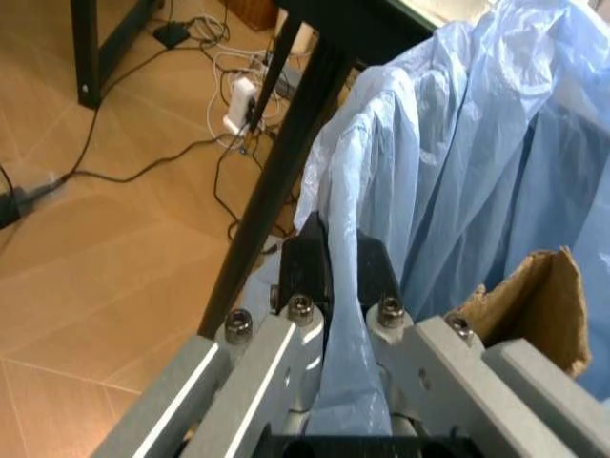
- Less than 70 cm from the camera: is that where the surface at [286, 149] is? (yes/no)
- Yes
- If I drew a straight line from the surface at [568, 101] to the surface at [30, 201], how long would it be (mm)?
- 1065 mm
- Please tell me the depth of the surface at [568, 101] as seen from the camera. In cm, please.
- 15.4 cm
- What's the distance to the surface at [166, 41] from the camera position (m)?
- 1.373 m
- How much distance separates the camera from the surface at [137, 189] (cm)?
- 95.8 cm
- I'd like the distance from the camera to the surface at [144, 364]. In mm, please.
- 733 mm
